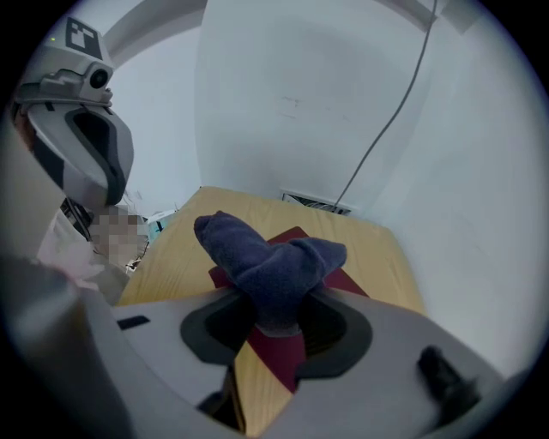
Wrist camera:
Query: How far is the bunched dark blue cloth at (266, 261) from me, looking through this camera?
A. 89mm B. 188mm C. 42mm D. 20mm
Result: A
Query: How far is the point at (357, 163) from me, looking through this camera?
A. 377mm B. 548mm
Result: A
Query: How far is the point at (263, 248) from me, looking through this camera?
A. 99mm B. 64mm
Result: A
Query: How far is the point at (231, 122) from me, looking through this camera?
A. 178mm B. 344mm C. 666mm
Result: B
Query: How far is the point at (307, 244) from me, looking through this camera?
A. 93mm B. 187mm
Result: A
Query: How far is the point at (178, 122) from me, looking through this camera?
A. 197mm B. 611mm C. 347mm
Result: C
